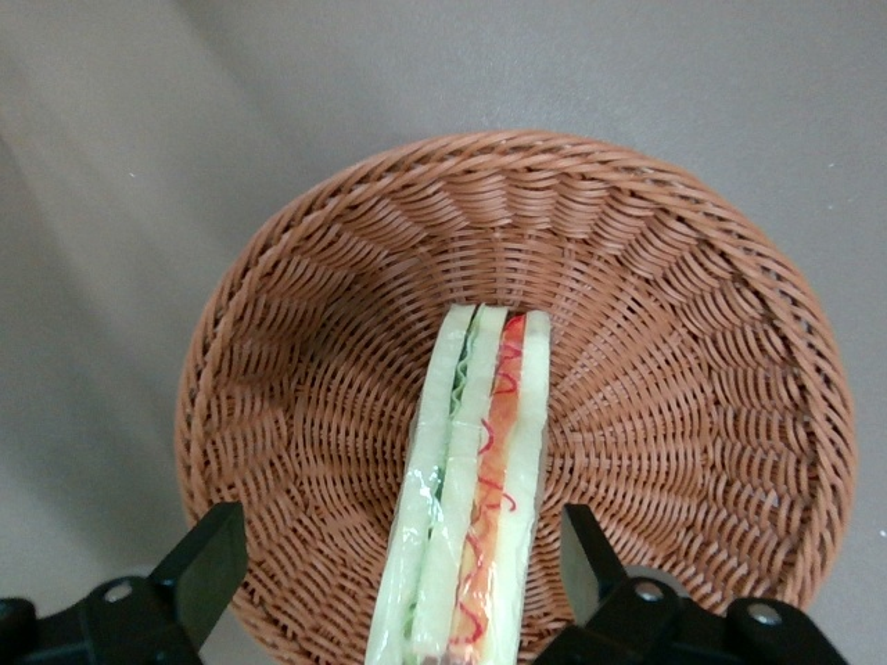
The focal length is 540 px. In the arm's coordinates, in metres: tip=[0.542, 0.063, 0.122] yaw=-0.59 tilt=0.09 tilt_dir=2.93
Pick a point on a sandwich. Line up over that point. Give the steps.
Sandwich: pixel (470, 485)
Where the gripper would land: (424, 453)
Offset right in the image ≈ 0.018 m
Offset up in the image ≈ -0.009 m
Image right, in the arm's axes = (cos(yaw), sin(yaw)) = (cos(-0.59), sin(-0.59)) = (0.831, -0.556)
Image up, in the arm's axes = (-sin(yaw), cos(yaw)) = (0.556, 0.831)
Move = offset right × image right + offset up × image up = 0.018 × (0.831, -0.556) + (-0.009) × (0.556, 0.831) = (0.010, -0.017) m
Goal = tip + move = (0.542, 0.063) + (0.010, -0.017) = (0.552, 0.046) m
Length of the move = √(0.010² + (-0.017)²) = 0.01972 m
Lined up already (within 0.02 m)? 0.01972 < 0.02, so yes
